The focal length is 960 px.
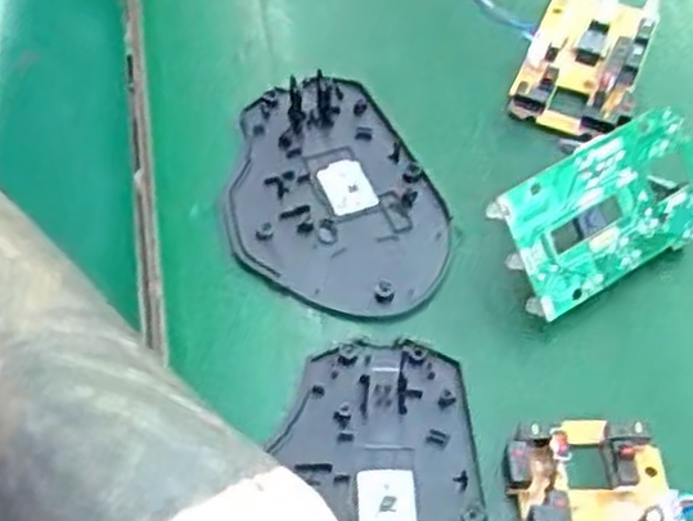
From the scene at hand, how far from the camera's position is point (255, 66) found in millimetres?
385

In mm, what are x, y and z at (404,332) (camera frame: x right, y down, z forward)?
(19, 24, 314)

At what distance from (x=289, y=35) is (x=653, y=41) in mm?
151

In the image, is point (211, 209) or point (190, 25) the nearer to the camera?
point (211, 209)

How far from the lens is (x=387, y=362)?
30.5 centimetres

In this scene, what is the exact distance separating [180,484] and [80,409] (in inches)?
1.15

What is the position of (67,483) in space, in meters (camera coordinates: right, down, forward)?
(-0.057, 0.045, 0.193)

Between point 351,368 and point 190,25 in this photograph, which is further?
point 190,25

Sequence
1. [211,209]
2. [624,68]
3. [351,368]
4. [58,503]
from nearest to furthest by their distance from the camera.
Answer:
[58,503] → [351,368] → [211,209] → [624,68]

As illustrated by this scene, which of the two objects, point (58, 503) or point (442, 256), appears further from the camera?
point (442, 256)

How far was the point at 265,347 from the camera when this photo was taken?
1.025 feet

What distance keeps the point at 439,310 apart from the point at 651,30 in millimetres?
164

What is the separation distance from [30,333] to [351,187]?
15.6 cm

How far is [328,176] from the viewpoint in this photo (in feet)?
1.146

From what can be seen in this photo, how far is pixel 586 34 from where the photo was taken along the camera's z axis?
39.8cm

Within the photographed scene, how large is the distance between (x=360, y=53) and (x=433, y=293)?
115mm

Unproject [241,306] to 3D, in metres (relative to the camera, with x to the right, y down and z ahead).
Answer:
(-0.036, 0.016, 0.324)

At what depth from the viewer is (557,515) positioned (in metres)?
0.266

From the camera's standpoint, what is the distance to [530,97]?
375 mm

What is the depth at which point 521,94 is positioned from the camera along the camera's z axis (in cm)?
37.6

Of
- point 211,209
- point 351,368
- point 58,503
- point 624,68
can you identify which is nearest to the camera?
point 58,503

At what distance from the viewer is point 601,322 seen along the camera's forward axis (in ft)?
1.043

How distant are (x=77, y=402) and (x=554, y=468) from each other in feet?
0.471
